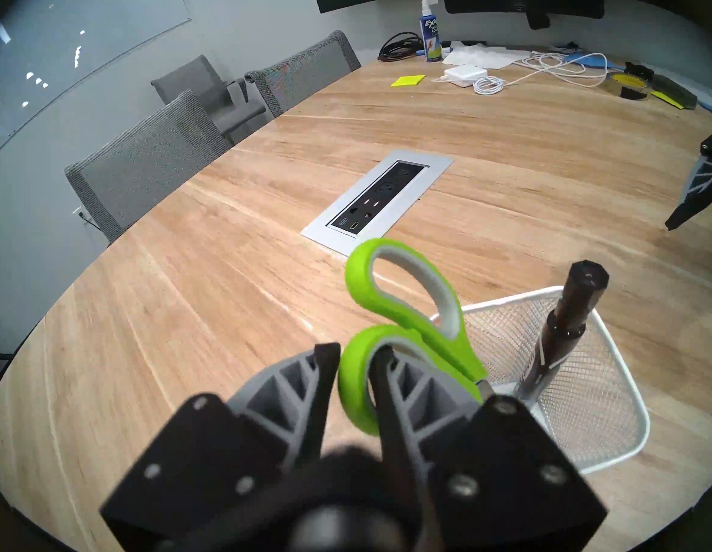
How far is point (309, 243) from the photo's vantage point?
0.416 m

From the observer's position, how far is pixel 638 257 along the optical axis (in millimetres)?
268

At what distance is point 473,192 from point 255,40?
1.894m

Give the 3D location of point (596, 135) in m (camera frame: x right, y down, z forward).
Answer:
(0.397, -0.229, 0.414)

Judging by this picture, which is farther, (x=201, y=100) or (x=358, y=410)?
(x=201, y=100)

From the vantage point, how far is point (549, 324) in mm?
132

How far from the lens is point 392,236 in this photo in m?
0.382

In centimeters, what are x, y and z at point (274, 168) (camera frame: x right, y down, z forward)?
(-17.3, -23.1, 61.1)

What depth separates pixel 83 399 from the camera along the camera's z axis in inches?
13.34

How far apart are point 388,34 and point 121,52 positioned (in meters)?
1.811

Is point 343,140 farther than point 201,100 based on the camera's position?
No

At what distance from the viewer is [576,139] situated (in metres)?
0.420

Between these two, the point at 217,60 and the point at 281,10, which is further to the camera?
the point at 217,60

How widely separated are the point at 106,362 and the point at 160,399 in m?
0.148

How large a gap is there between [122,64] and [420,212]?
2.401m

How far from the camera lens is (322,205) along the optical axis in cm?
46.9

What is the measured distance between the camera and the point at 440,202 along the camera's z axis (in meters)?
0.401
